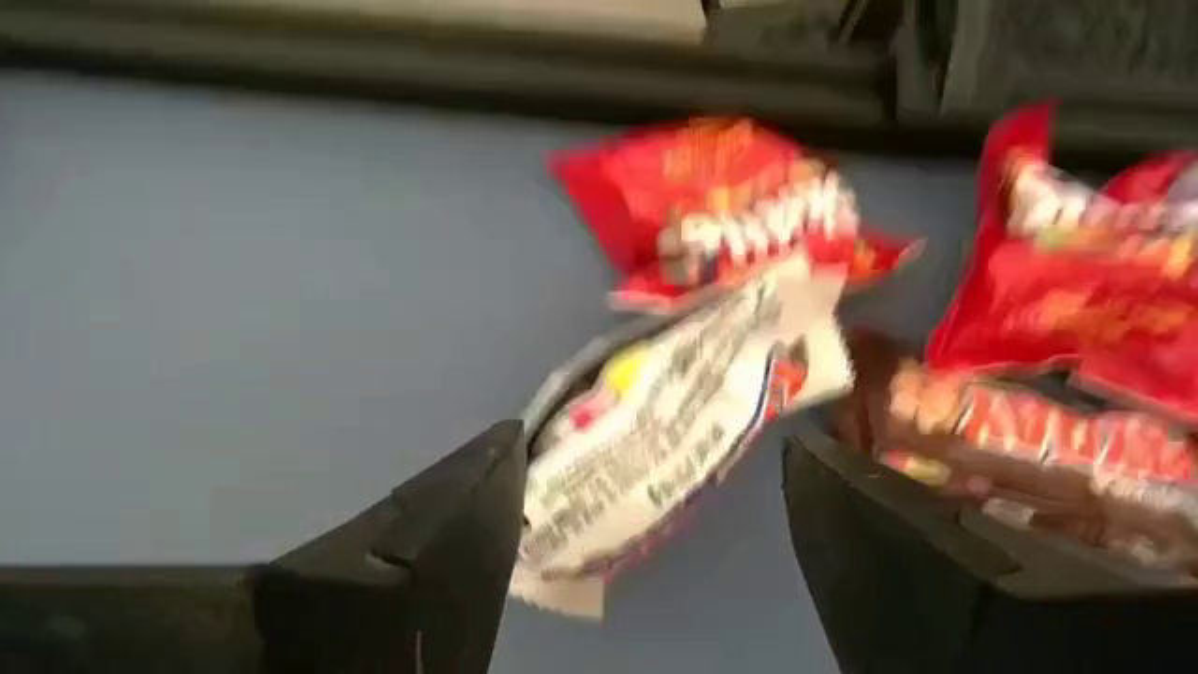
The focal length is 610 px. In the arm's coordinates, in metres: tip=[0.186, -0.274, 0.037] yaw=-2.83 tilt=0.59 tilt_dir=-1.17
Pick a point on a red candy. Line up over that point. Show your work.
Red candy: pixel (1075, 300)
Where the gripper would land: (657, 447)
Offset right in the image ≈ 0.091 m
Offset up in the image ≈ 0.032 m
Image right, in the arm's axes = (cos(yaw), sin(yaw)) = (cos(-2.83), sin(-2.83)) = (-0.952, -0.307)
Image up, in the arm's axes = (-sin(yaw), cos(yaw)) = (0.307, -0.952)
Move = offset right · image right + offset up · image up = 0.091 · (-0.952, -0.307) + 0.032 · (0.307, -0.952) = (-0.077, -0.058) m
New position = tip + move = (0.186, -0.274) + (-0.077, -0.058) = (0.109, -0.332) m
Length of the move = √((-0.077)² + (-0.058)²) = 0.096 m
Lined up already (within 0.02 m)? 0.096 ≥ 0.02, so no
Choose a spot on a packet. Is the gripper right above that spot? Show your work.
Packet: pixel (717, 367)
Where the gripper would land: (657, 447)
Offset right in the image ≈ 0.013 m
Offset up in the image ≈ 0.017 m
Image right, in the arm's axes = (cos(yaw), sin(yaw)) = (cos(-2.83), sin(-2.83)) = (-0.952, -0.307)
Image up, in the arm's axes = (-sin(yaw), cos(yaw)) = (0.307, -0.952)
Move = offset right · image right + offset up · image up = 0.013 · (-0.952, -0.307) + 0.017 · (0.307, -0.952) = (-0.007, -0.020) m
New position = tip + move = (0.186, -0.274) + (-0.007, -0.020) = (0.179, -0.294) m
Length of the move = √((-0.007)² + (-0.020)²) = 0.021 m
Lined up (within 0.02 m)? 0.021 ≥ 0.02, so no
